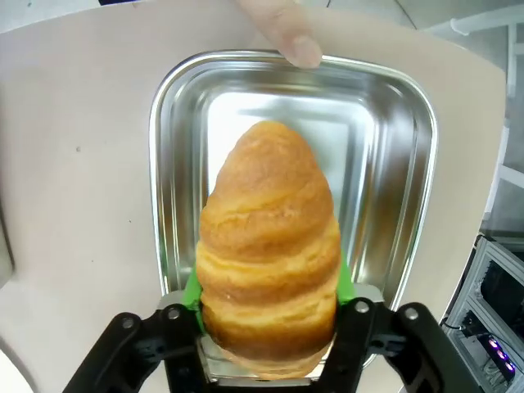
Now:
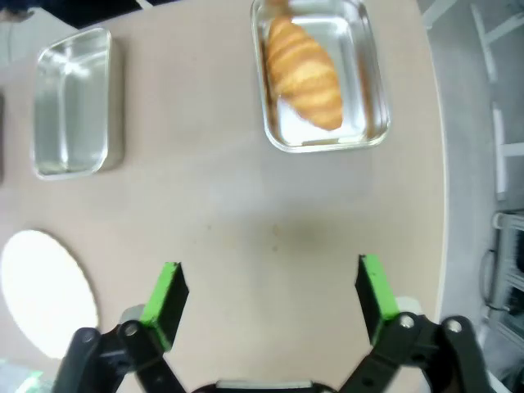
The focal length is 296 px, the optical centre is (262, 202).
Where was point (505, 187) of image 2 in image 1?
[491, 207]
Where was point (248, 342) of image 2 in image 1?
out of view
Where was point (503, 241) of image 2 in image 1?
[475, 263]
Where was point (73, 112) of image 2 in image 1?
out of view
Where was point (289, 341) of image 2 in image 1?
out of view
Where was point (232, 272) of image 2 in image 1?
out of view
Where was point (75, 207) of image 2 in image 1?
out of view
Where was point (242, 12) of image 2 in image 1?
[163, 55]
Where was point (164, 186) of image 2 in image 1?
[64, 315]
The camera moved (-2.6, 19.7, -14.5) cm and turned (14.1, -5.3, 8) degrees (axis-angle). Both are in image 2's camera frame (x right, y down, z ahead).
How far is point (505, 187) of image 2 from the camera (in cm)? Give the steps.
Same point in image 1: (491, 207)
Lens distortion: too large to triangulate
Estimated depth ≈ 112.3 cm
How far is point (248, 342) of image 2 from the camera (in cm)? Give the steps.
Same point in image 1: out of view, so can't triangulate
Estimated depth ≈ 35.4 cm
